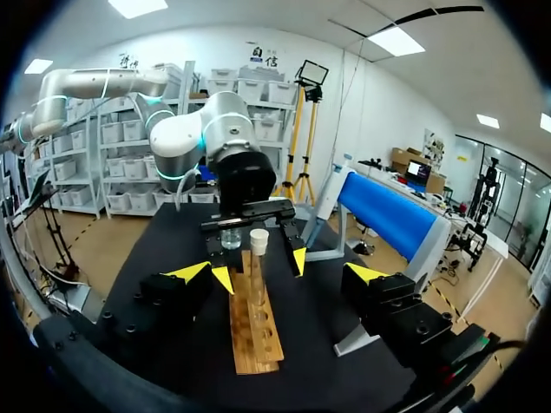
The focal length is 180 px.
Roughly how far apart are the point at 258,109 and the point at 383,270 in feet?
7.078

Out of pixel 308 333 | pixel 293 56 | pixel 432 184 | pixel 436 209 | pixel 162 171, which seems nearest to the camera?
pixel 308 333

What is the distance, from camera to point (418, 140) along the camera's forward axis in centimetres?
287.2

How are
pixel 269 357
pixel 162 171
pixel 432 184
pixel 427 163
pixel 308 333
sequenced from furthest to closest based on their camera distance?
1. pixel 427 163
2. pixel 432 184
3. pixel 162 171
4. pixel 308 333
5. pixel 269 357

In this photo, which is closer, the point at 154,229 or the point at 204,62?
the point at 154,229

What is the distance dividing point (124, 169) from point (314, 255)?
214.2 cm

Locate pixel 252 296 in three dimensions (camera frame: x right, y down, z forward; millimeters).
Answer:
(-34, 135, 251)

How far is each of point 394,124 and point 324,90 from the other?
5.171ft

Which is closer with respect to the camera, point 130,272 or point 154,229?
point 130,272

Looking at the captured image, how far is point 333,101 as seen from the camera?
7.411 feet

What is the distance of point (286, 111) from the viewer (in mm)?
2078

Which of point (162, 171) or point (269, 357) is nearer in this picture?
point (269, 357)

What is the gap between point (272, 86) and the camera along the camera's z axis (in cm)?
157.4

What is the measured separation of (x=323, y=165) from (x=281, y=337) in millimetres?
2592

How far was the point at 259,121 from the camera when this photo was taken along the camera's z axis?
5.528 ft

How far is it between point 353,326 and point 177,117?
1.789 ft

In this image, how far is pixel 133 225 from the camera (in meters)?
1.702

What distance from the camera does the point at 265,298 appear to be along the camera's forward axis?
0.268m

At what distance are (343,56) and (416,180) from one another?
2100 millimetres

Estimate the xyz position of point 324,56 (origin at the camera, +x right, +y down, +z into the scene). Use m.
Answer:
(0.712, -2.173, 1.933)

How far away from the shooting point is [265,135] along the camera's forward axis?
1.780 metres

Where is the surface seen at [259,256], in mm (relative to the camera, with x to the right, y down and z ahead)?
(-19, 60, 215)

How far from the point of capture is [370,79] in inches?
86.21
